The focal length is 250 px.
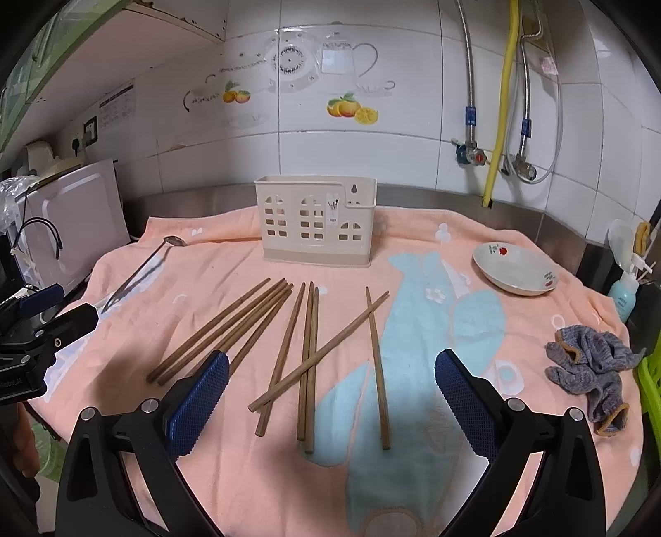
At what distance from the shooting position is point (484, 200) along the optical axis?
1.502 feet

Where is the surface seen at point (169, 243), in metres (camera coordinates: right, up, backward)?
(-0.344, 0.079, -0.463)

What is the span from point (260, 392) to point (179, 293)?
232mm

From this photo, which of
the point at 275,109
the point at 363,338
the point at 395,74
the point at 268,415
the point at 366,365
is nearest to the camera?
the point at 268,415

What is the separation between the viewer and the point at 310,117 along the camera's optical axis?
42.8 cm

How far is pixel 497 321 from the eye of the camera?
11.85 inches

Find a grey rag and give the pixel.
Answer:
(591, 370)

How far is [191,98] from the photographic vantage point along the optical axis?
39.9 cm

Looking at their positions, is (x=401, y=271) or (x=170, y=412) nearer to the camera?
(x=170, y=412)

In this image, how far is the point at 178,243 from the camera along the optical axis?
0.463 meters

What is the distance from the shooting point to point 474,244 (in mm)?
476

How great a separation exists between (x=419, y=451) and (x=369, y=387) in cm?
8.2

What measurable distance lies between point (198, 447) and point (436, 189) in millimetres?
571

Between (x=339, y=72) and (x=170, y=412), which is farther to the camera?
(x=339, y=72)

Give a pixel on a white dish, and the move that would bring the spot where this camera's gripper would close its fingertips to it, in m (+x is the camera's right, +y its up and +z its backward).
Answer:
[514,275], offset (0.351, 0.047, -0.262)

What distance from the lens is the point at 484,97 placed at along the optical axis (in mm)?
350

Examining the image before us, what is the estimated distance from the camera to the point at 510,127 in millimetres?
353

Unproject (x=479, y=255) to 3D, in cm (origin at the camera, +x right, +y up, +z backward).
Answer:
(28.9, 5.0, -43.0)

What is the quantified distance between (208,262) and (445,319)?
1.343ft
